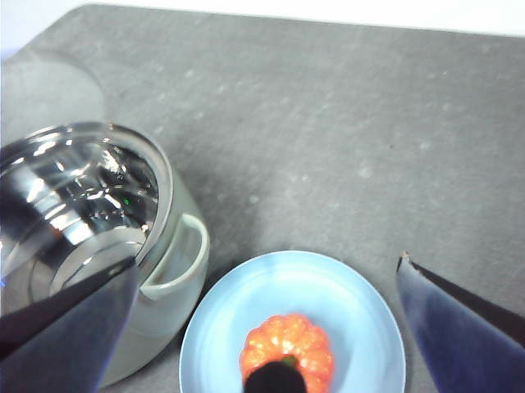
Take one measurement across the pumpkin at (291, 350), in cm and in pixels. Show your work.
True span ≈ 7.2 cm
Opposite edges: (245, 343), (333, 358)
Span in the image = √((333 - 245)² + (358 - 343)²) = 89 px
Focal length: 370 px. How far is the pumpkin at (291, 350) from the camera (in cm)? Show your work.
Distance from the camera = focal length × true span / span in the image = 370 × 7.2 / 89 = 29.9 cm
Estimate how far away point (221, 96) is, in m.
0.604
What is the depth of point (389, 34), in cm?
64.1
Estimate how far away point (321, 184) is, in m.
0.469
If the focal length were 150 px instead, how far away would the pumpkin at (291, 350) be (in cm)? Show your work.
Distance from the camera = focal length × true span / span in the image = 150 × 7.2 / 89 = 12.1 cm
